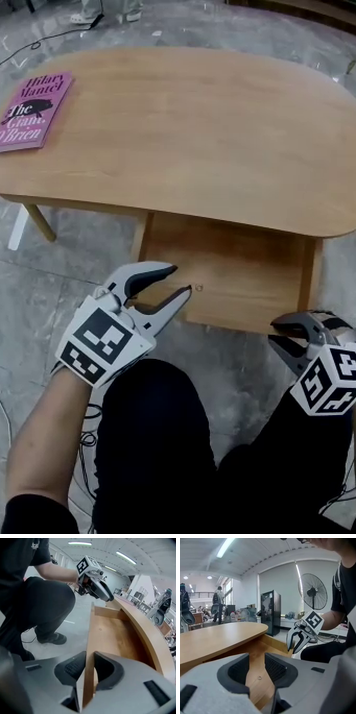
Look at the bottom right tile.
In this image, the depth of the spot at column 264, row 586 is roughly 2.17 m.
The estimated depth of the spot at column 260, row 589 from the camera is 2.30 m.
The distance from the camera to the spot at column 267, row 591 is 2.17 m.
